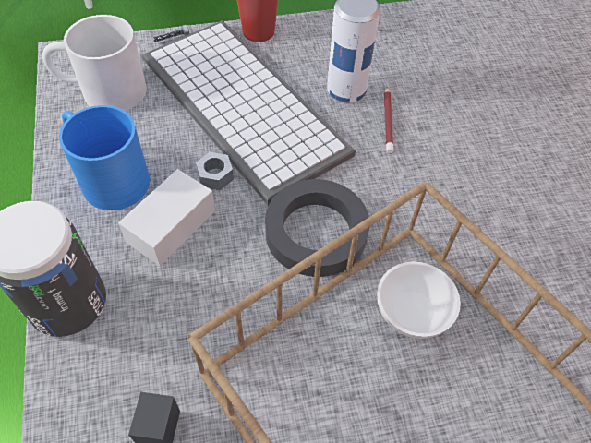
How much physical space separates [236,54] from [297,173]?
0.222 meters

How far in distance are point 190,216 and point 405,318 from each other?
0.251m

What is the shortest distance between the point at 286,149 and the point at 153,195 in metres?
0.171

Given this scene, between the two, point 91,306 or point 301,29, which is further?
point 301,29

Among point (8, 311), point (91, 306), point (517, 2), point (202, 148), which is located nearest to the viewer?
point (91, 306)

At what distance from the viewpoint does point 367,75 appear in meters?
0.757

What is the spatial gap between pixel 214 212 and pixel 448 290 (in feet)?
0.892

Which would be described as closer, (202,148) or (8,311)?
(202,148)

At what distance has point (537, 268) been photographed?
2.134 feet

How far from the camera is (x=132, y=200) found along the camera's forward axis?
2.226 ft

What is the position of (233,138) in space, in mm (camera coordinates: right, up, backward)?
(-76, 101, -722)

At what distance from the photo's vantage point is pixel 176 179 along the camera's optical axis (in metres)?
0.656

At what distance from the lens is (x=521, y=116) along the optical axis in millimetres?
778

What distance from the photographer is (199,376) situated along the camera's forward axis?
0.568 meters

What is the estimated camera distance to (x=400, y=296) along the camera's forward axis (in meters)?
0.622

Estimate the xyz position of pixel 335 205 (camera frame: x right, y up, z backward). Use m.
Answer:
(0.046, 0.018, -0.678)

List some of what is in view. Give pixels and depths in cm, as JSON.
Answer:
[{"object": "jar", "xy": [48, 269], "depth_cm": 49.9}, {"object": "block", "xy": [154, 419], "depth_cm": 50.7}, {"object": "pen", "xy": [388, 121], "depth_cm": 75.5}, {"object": "mug", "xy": [109, 173], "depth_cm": 62.6}]

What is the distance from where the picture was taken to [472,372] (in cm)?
58.2
